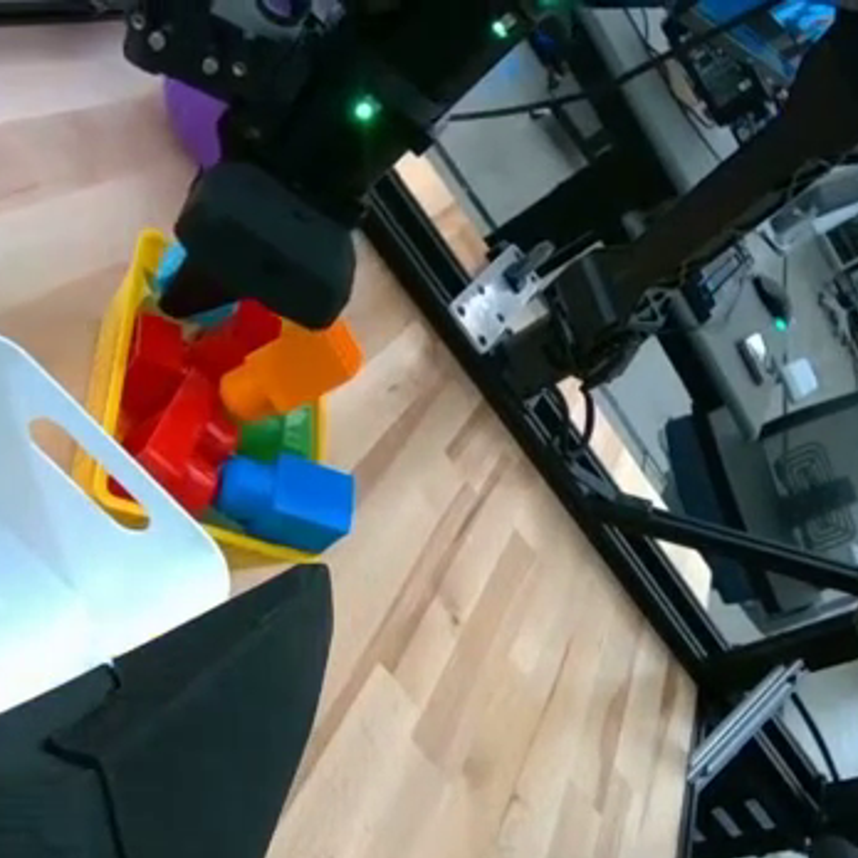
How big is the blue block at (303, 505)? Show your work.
Actual size ≈ 5.8 cm
Edges: (222, 478), (348, 520)
Size in pixels = √((348 - 222)² + (520 - 478)²) = 133 px
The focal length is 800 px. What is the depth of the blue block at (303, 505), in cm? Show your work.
Depth = focal length × actual size / size in pixels = 800 × 5.8 / 133 = 34.9 cm
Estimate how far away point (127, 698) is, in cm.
6.8
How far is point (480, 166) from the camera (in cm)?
296.9
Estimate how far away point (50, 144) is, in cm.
43.2
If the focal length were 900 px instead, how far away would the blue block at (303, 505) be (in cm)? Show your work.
Depth = focal length × actual size / size in pixels = 900 × 5.8 / 133 = 39.2 cm
